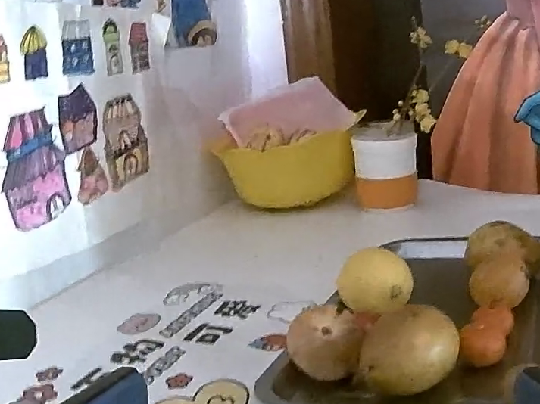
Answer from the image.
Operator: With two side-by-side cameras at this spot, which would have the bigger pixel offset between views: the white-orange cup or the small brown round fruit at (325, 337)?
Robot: the small brown round fruit
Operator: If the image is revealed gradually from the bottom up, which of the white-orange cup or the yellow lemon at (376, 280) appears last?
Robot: the white-orange cup
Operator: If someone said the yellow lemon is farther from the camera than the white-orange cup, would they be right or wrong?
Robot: wrong
